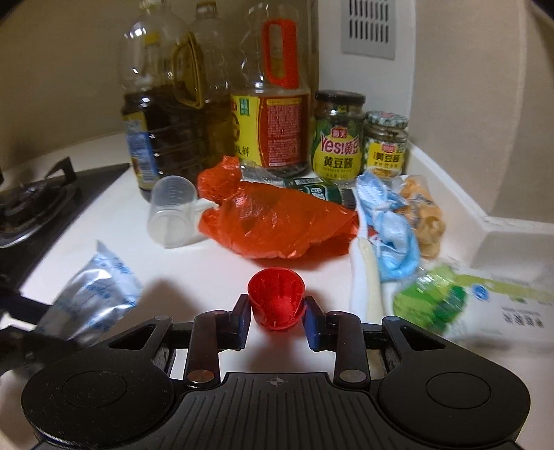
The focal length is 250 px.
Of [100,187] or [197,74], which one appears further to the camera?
[100,187]

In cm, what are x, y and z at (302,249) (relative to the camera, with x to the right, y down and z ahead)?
(2.1, 0.8, 19.1)

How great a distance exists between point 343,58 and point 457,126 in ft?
0.607

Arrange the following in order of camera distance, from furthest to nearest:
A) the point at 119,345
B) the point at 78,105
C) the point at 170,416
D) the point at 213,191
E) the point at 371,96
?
the point at 78,105
the point at 371,96
the point at 213,191
the point at 119,345
the point at 170,416

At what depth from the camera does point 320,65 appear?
0.993 ft

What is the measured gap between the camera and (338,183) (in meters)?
0.331

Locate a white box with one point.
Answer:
[512, 305]

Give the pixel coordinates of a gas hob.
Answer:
(31,200)

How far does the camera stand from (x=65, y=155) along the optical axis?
51.4 cm

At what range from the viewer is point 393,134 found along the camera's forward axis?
0.940ft

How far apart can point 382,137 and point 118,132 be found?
57.0 cm

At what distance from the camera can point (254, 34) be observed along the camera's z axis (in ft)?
0.806

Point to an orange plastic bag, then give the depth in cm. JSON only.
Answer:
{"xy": [274, 224], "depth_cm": 18.7}

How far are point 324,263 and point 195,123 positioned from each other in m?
0.219

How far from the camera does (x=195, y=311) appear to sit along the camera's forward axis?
0.613ft

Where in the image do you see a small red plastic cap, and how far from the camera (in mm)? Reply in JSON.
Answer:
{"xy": [277, 298], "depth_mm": 147}

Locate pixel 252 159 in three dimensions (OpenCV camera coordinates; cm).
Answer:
(-2.8, -10.5, 33.5)

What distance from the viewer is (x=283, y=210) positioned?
0.626ft

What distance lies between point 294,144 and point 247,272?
19.2cm

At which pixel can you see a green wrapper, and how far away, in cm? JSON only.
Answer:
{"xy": [429, 305], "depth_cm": 13.5}

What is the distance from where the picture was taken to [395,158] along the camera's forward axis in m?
0.303
